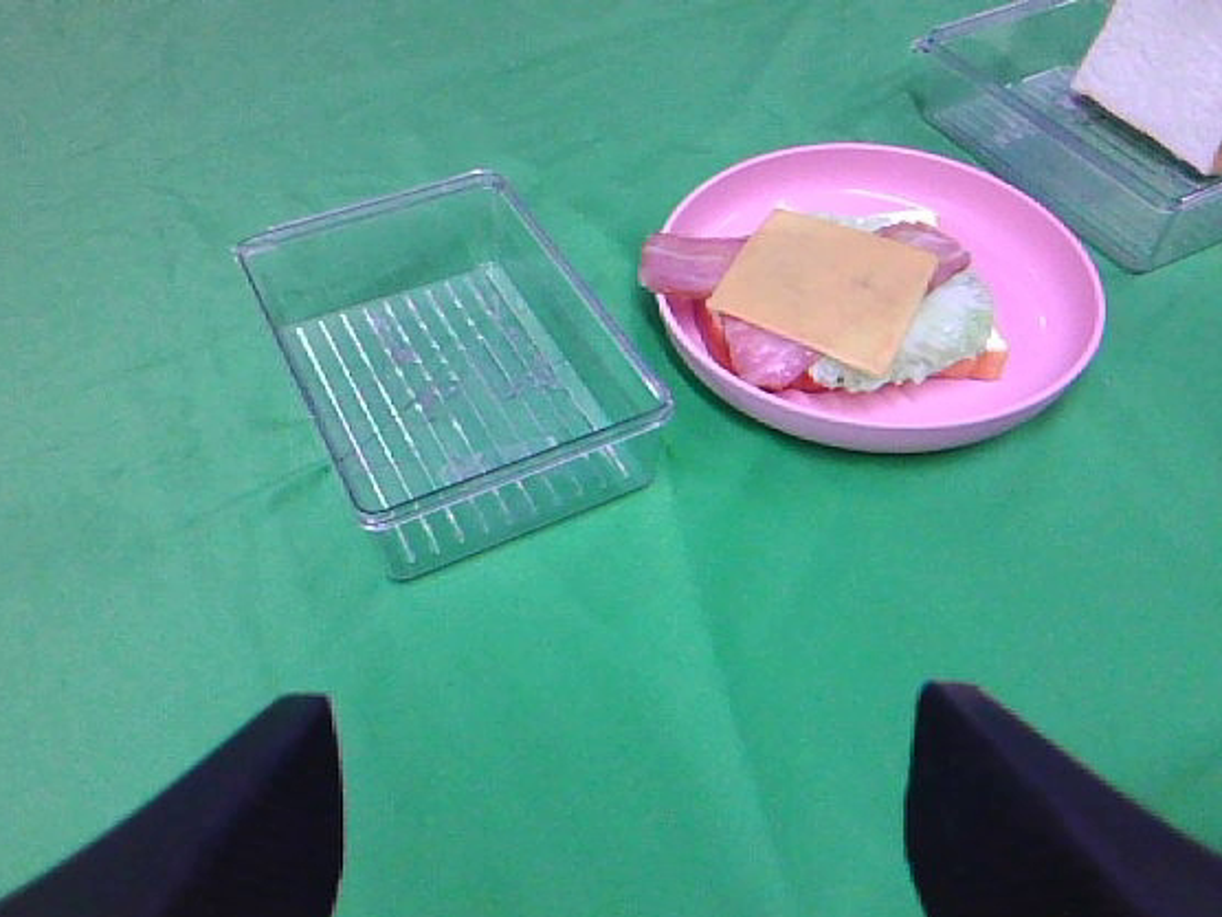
- Were the photo reflected across its vertical midline, where would the yellow cheese square end up, left or right?
= left
- Placing a thin print of this photo face down on a lightbox and looking down through the paper, which side would the plate located at (x=1042, y=275) appear on: left or right?
= left
- Sorting detections by x ascending, would the yellow cheese square come before or after an object sitting exactly at the image centre?
= after
